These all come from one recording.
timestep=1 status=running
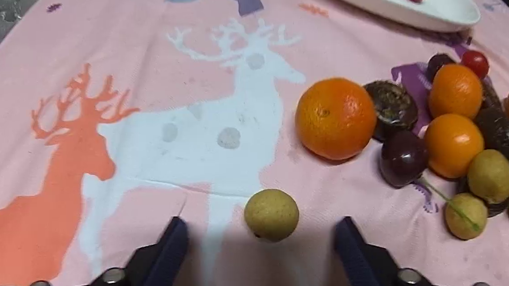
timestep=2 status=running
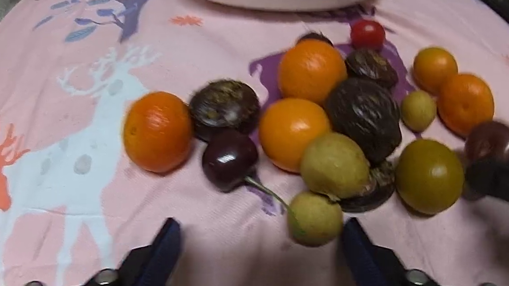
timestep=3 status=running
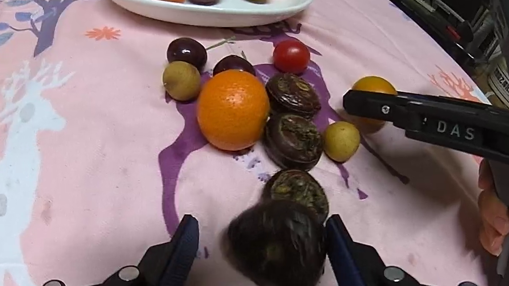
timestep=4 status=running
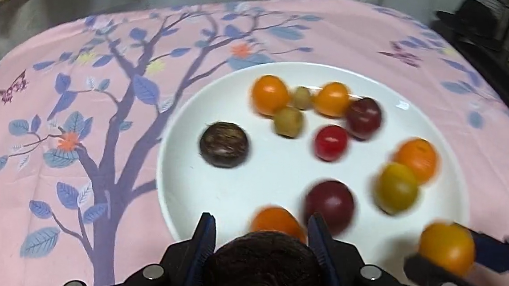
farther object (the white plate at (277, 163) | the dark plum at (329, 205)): the white plate
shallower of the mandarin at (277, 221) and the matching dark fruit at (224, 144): the mandarin
